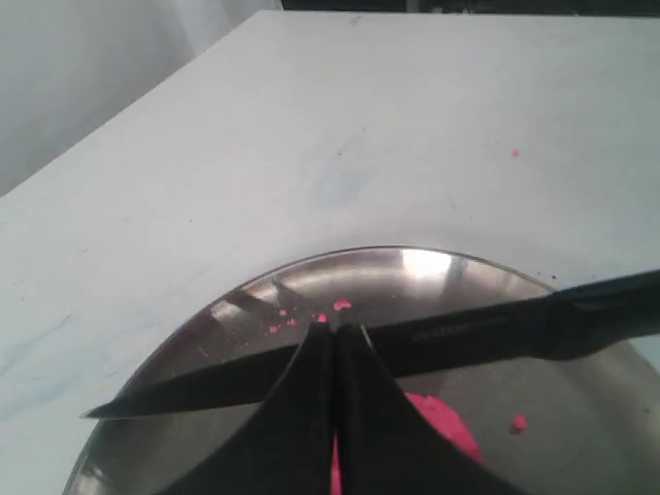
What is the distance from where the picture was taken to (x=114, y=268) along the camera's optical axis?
1.169 feet

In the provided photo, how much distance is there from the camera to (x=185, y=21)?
643 millimetres

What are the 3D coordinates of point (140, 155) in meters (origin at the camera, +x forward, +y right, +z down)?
(0.464, -0.171, -0.063)

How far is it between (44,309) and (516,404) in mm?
293

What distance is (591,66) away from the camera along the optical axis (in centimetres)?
45.1

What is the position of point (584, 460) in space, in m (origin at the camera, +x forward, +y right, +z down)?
(0.211, 0.105, 0.097)

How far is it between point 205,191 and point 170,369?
17.2 centimetres

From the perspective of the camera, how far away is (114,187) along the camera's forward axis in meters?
0.433

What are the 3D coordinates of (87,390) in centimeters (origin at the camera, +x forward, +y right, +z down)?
(28.5, -13.4, 9.2)

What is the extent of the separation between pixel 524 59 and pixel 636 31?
112 millimetres

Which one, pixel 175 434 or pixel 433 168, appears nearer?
pixel 175 434

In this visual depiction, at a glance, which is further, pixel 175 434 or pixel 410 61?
pixel 410 61

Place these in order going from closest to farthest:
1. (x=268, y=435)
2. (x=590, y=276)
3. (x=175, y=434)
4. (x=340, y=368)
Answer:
(x=268, y=435) < (x=340, y=368) < (x=175, y=434) < (x=590, y=276)

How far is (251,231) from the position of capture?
35.9 centimetres

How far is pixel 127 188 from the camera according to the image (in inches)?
16.85

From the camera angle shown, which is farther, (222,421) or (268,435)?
(222,421)

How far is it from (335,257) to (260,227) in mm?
80

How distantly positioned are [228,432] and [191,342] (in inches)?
2.16

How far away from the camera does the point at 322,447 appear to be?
0.070 m

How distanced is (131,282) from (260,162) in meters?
0.142

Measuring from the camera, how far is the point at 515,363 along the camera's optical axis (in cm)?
24.6

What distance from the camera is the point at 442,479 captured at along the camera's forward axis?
6.1cm

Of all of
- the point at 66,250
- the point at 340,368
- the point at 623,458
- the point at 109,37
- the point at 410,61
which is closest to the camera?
the point at 340,368
